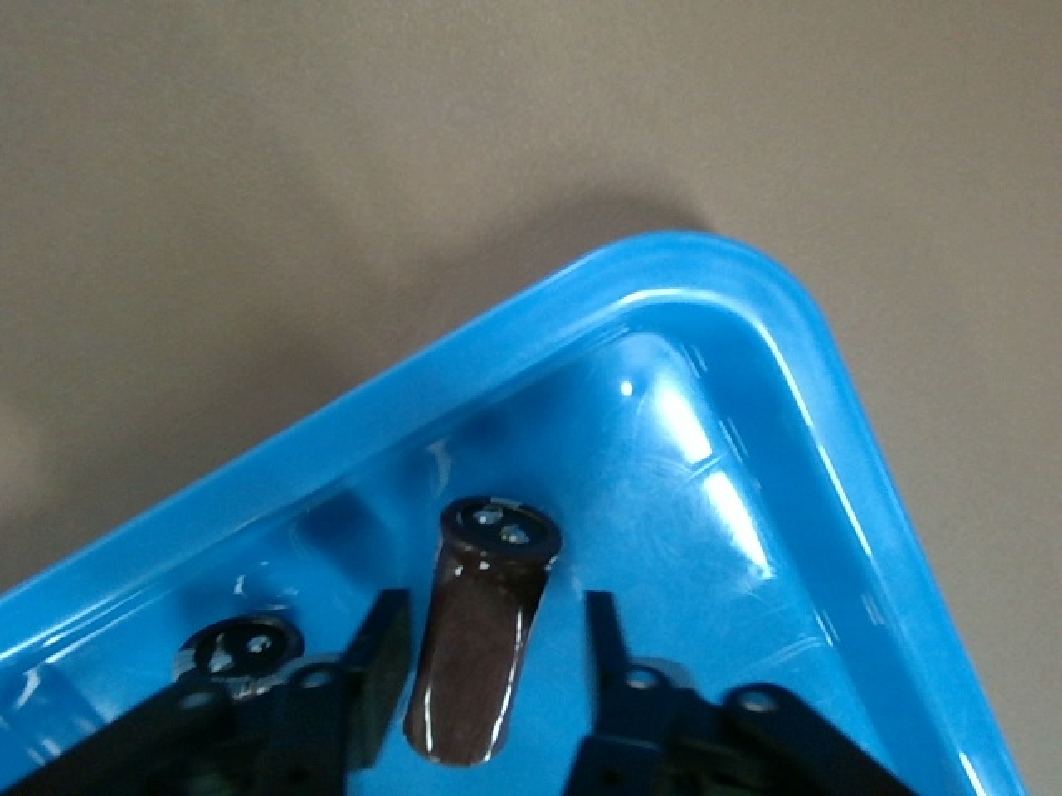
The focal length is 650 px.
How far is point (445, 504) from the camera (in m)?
0.17
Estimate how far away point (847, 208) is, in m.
0.15
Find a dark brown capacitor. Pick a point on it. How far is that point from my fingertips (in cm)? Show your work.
Where the fingertips would meet: at (495, 648), depth ≈ 16.4 cm
Dark brown capacitor: at (478, 639), depth ≈ 14.4 cm
Forward = object depth − fingertip depth = 14.4 − 16.4 = -2.0 cm
Right of the fingertips ≈ -0.3 cm
Down from the fingertips ≈ -1.0 cm
Straight-line distance = √(forward² + right² + down²) = √((-2.0)² + (-0.3)² + (-1.0)²) = 2.3 cm
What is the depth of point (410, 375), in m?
0.12
